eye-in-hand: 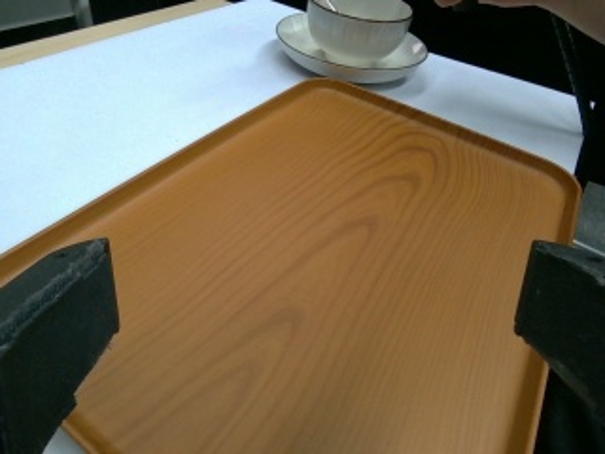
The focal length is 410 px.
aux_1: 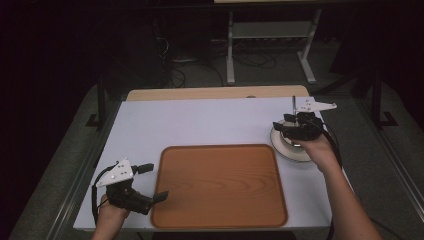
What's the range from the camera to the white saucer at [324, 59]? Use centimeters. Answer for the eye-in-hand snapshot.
43.6 cm.
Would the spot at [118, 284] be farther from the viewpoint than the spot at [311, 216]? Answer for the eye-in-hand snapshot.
Nope.
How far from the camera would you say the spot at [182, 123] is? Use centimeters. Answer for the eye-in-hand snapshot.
Maybe 35.7 cm.
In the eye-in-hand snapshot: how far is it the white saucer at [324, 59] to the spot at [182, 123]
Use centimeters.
Roughly 17.4 cm in a straight line.
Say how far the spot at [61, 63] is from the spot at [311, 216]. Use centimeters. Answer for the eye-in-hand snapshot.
Best guess: 32.2 cm.
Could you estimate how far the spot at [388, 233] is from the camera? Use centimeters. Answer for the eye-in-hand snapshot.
About 29.0 cm from the camera.
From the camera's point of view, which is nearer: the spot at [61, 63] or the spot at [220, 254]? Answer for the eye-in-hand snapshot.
It's the spot at [220, 254].
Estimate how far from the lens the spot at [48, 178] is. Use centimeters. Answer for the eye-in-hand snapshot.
Estimated at 28.4 cm.
